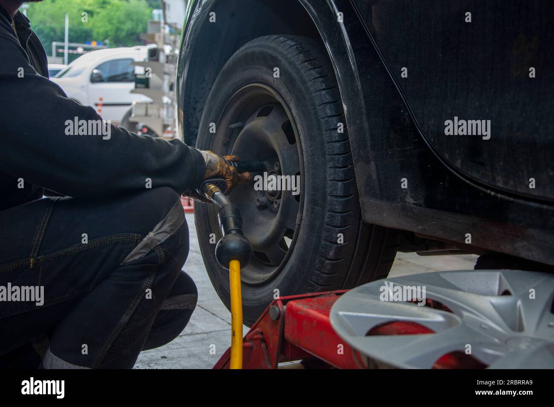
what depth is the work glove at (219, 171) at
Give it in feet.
about 5.9 feet

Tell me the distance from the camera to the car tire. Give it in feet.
about 5.3 feet

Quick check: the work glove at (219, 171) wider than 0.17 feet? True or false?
true

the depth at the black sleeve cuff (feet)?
about 5.6 feet

